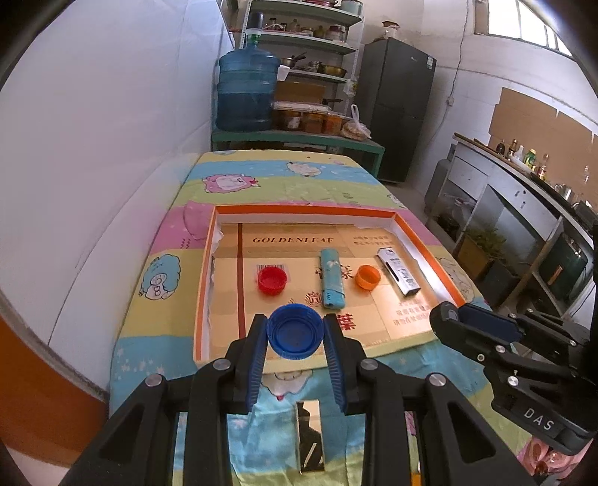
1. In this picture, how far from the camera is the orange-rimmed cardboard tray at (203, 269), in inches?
8.7 in
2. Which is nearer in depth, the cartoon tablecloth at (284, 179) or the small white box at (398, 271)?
the small white box
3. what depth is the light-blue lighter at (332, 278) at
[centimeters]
25.2 cm
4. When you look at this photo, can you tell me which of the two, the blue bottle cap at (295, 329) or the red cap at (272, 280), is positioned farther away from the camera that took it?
the red cap
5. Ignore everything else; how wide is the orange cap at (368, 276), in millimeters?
31 mm
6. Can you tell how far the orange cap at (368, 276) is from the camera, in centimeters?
27.2 cm
